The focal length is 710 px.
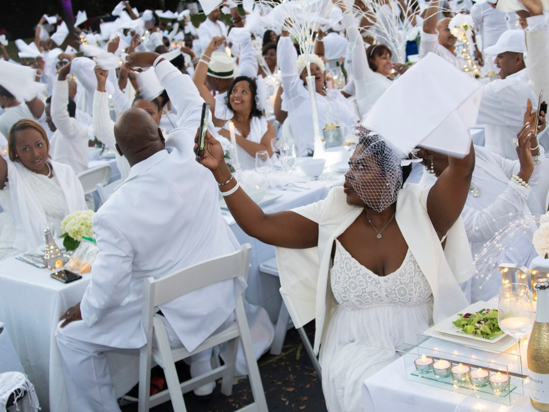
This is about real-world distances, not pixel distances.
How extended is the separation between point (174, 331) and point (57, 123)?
145 inches

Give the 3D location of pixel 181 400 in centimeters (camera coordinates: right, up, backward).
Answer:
(-46, -98, -367)

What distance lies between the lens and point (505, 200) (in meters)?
3.34

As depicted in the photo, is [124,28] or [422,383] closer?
[422,383]

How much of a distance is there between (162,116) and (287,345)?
230cm

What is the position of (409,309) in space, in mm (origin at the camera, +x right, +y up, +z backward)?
(550, -424, -2906)

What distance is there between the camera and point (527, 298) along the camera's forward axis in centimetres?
222

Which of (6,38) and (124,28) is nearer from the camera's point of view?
(124,28)

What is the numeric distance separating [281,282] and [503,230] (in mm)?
1066

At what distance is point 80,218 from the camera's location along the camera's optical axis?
410 cm

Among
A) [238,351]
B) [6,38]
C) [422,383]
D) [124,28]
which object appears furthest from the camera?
[6,38]

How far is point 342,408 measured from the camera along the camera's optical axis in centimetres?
281

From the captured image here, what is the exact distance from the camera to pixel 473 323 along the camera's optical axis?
7.68 ft

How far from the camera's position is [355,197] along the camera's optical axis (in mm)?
2955

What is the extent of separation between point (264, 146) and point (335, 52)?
5137mm

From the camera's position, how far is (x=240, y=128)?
255 inches

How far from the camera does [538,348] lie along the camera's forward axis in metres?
1.87

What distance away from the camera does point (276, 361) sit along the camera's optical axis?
15.3ft

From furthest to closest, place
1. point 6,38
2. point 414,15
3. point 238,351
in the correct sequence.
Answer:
1. point 6,38
2. point 414,15
3. point 238,351

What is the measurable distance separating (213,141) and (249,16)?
732 centimetres

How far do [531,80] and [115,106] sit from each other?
4.49 metres

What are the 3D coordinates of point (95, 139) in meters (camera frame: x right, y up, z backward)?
(-2.19, 0.82, -8.86)

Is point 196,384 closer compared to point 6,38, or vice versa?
point 196,384
